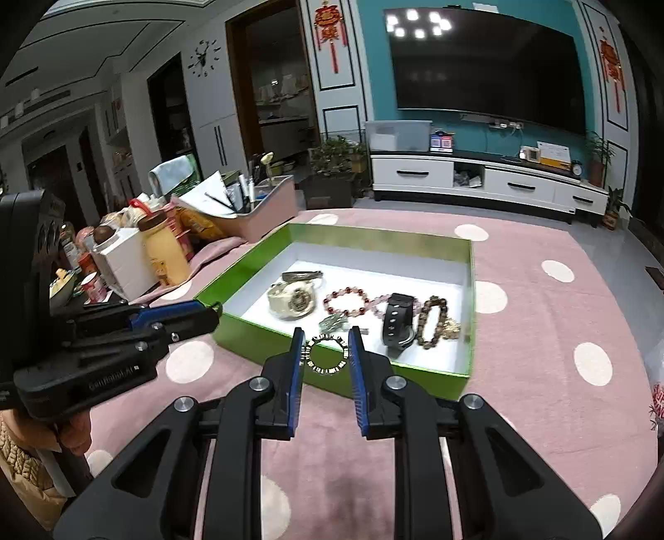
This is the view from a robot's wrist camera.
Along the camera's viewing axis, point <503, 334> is 240 millimetres out.
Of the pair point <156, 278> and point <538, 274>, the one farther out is point <156, 278>.
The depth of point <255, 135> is 2472 millimetres.
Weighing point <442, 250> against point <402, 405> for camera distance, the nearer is point <402, 405>.
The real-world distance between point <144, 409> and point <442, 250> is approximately 420 millimetres.
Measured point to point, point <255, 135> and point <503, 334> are 2906 millimetres apart.
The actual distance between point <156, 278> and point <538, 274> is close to 711 millimetres.
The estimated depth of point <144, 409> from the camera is 206 millimetres.
